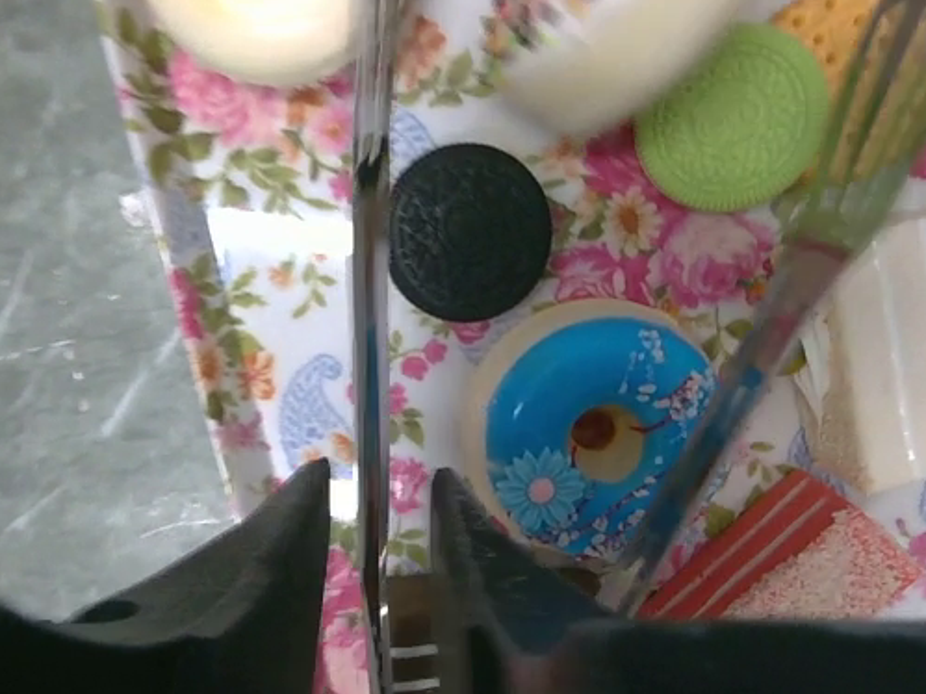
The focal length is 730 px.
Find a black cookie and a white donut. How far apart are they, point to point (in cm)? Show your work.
Black cookie: pixel (472, 218), depth ≈ 18.8 cm
White donut: pixel (260, 19), depth ≈ 16.6 cm
Difference across the image ≈ 6.5 cm
Depth difference = 18.8 - 16.6 = 2.2 cm
Distance = √(difference across the image² + depth difference²) = √(6.5² + 2.2²) = 6.9 cm
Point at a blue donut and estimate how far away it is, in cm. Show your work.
Pixel: (628, 370)
Opposite edges: (501, 377), (666, 470)
Span in the image = √((666 - 501)² + (470 - 377)²) = 189 px
Physical span ≈ 4.8 cm
Distance = focal length × physical span / span in the image = 730 × 4.8 / 189 = 18.5 cm
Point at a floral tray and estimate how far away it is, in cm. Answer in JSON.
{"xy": [245, 166], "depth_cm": 20.2}
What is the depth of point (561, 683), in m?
0.039
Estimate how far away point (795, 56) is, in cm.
17.1
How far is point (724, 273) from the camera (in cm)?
20.0
